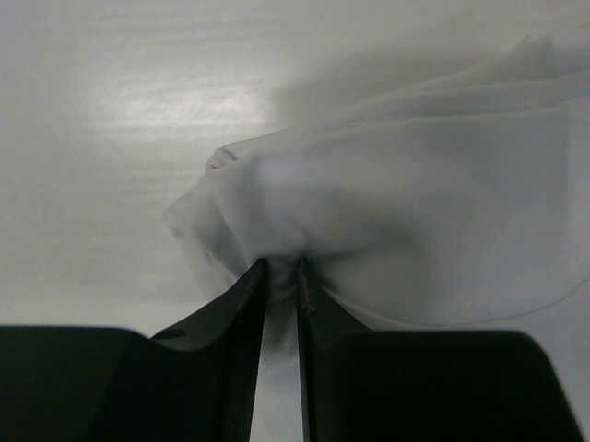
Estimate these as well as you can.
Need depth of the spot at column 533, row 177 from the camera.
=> I'd say 136 mm.
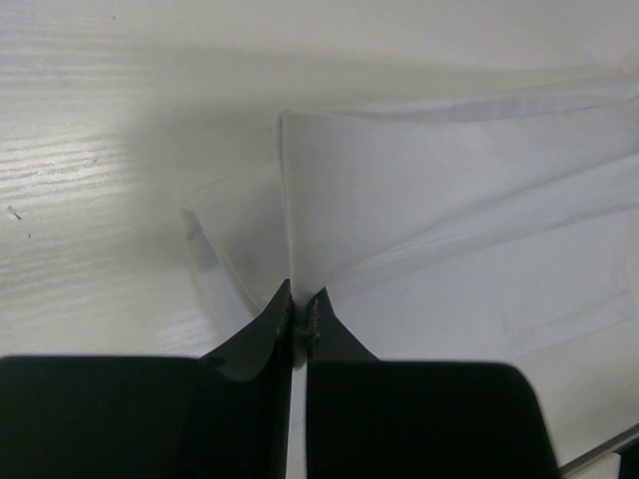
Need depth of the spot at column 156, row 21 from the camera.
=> I'd say 165 mm.
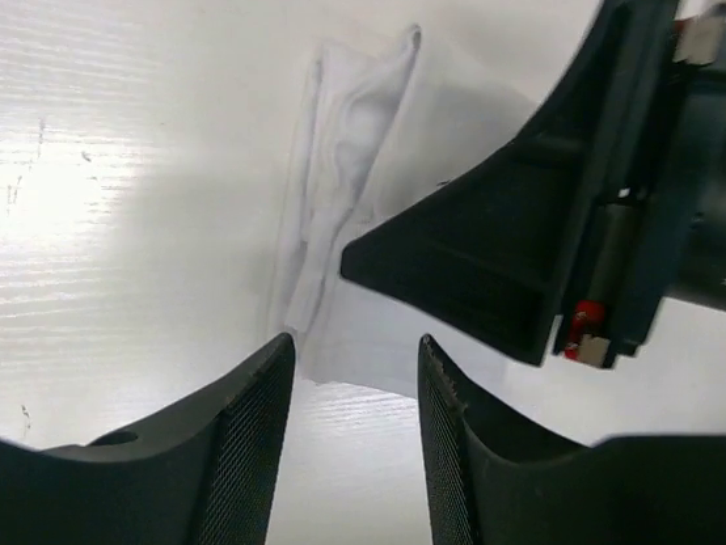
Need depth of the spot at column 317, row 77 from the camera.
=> I'd say 279 mm.
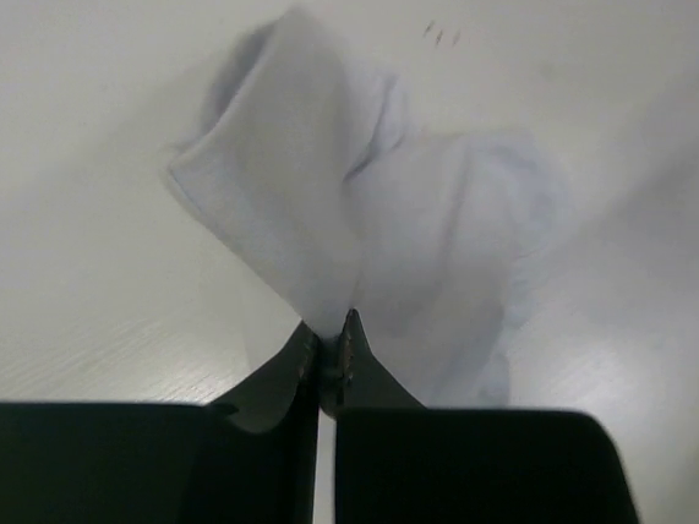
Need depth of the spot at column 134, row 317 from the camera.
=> I'd say 297 mm.
